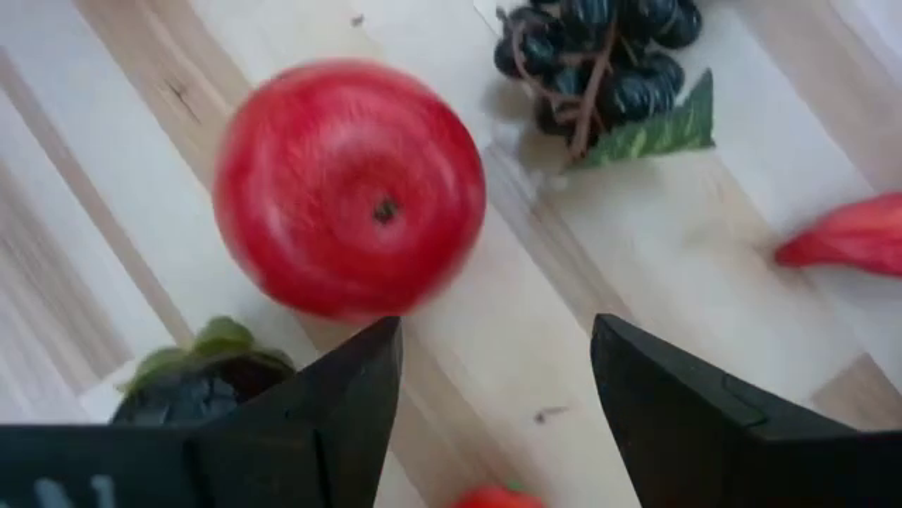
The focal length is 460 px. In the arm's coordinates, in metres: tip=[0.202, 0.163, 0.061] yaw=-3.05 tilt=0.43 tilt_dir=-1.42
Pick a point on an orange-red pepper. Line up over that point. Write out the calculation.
Orange-red pepper: at (853, 239)
Where the gripper would land: (490, 314)
Offset right in the image ≈ 0.132 m
Offset up in the image ≈ 0.029 m
Image right, in the arm's axes = (cos(yaw), sin(yaw)) = (cos(-3.05), sin(-3.05)) = (-0.996, -0.091)
Image up, in the arm's axes = (-sin(yaw), cos(yaw)) = (0.091, -0.996)
Move = offset right × image right + offset up × image up = 0.132 × (-0.996, -0.091) + 0.029 × (0.091, -0.996) = (-0.129, -0.041) m
Target = tip + move = (0.202, 0.163) + (-0.129, -0.041) = (0.073, 0.122) m
Length of the move = √((-0.129)² + (-0.041)²) = 0.135 m
Lined up before the move (within 0.02 m)? 0.135 ≥ 0.02, so no
